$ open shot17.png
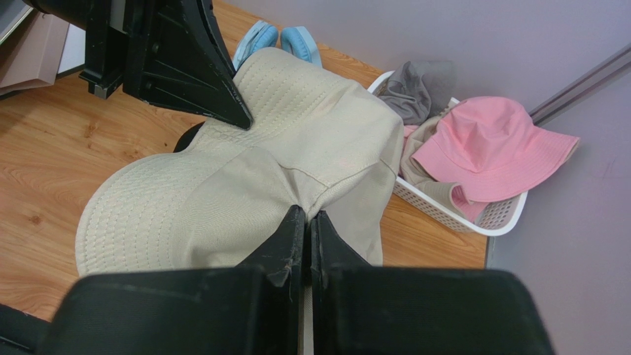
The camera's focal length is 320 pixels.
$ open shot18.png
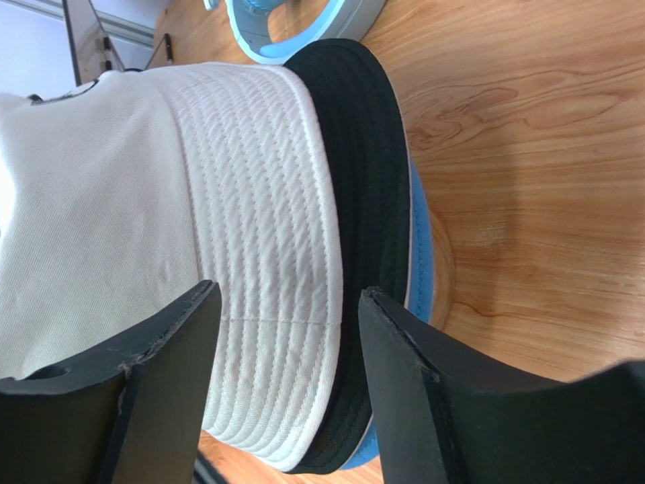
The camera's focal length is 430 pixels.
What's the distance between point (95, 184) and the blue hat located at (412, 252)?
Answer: ~0.127 m
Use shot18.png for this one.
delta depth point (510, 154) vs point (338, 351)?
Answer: ~0.086 m
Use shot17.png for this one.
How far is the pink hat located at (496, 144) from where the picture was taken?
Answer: ~0.596 m
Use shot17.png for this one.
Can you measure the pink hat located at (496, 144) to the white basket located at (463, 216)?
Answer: ~0.164 m
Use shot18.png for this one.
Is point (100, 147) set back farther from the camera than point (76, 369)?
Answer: Yes
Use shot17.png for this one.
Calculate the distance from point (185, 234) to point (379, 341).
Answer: ~0.156 m
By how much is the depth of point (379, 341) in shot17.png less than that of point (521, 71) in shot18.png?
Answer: 0.226 m
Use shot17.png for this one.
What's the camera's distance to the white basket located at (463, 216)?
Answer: ~0.545 m
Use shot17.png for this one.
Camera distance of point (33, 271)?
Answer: ~0.469 m
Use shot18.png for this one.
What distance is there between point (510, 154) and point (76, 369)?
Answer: ~0.250 m
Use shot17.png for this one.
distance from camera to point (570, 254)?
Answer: ~0.503 m
